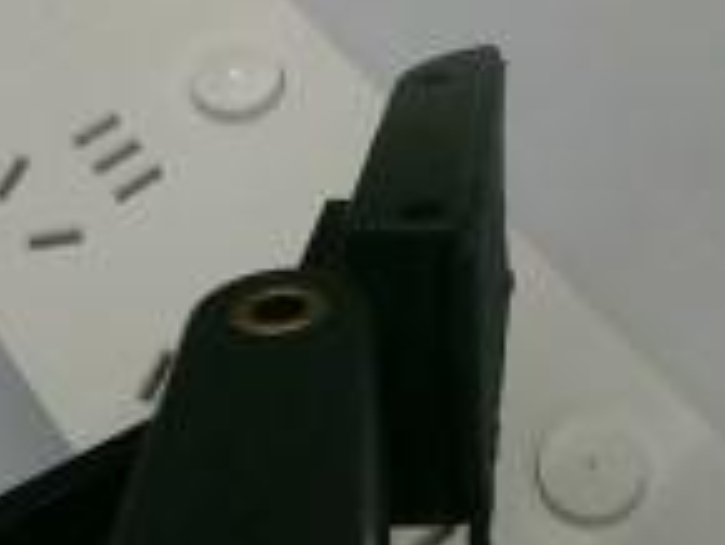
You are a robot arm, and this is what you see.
### Using depth, how far is point (637, 422) from point (57, 267)? Use centimetres.
8.8 centimeters.

### Using depth, how far is point (702, 32) from point (327, 177)? Use centimetres.
9.4 centimeters.

### Using depth, how far is point (582, 57) from point (577, 117)? Use centimetres.
1.5 centimeters.

